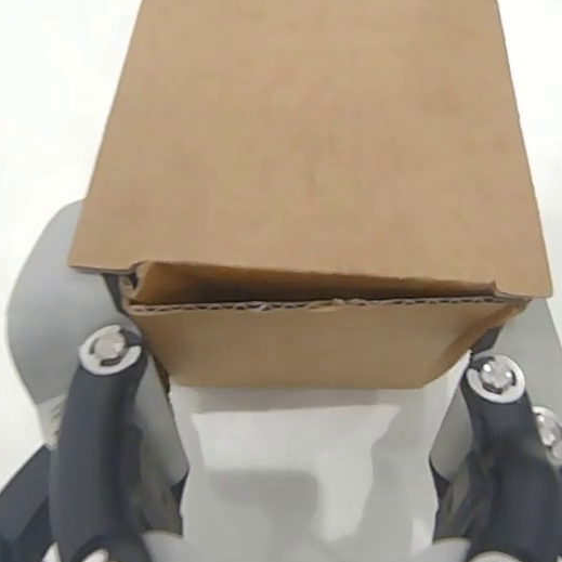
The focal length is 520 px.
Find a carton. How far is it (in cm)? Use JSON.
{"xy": [310, 145], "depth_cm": 10.0}
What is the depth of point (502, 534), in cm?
6.7
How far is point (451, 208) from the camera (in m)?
0.10
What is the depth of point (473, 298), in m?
0.09
